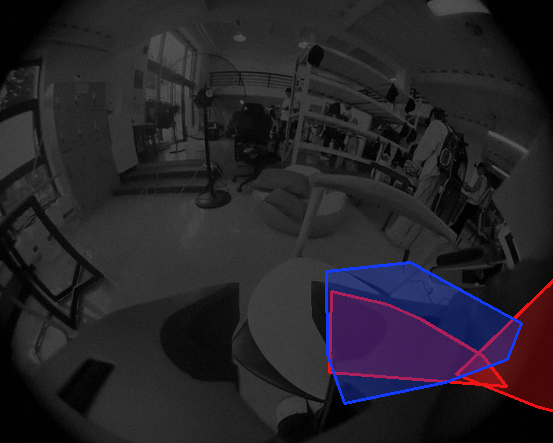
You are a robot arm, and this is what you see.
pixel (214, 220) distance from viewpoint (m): 1.2
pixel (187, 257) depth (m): 0.8
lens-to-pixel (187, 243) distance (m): 0.9
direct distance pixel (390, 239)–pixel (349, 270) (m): 0.9
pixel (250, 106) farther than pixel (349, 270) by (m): 0.7
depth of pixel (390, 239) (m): 1.2
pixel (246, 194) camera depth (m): 1.7
